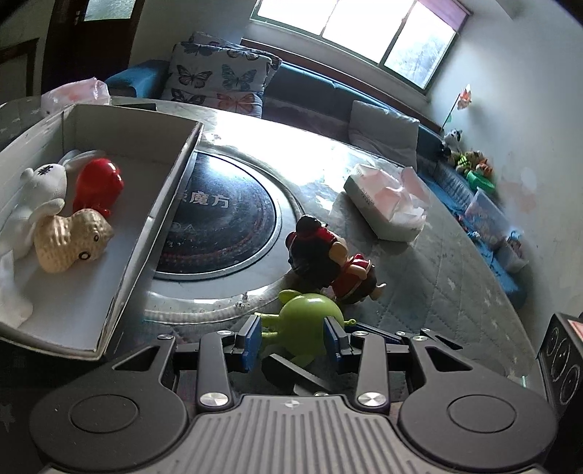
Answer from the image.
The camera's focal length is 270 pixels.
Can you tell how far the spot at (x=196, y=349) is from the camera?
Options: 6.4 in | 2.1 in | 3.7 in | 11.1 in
3.7 in
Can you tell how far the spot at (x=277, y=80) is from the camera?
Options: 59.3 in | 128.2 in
59.3 in
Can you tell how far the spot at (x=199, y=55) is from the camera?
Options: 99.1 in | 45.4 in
45.4 in
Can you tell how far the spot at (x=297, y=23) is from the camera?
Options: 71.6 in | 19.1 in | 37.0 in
71.6 in
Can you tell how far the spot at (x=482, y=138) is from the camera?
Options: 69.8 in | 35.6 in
69.8 in
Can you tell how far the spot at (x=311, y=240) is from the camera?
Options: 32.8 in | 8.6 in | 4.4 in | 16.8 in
8.6 in
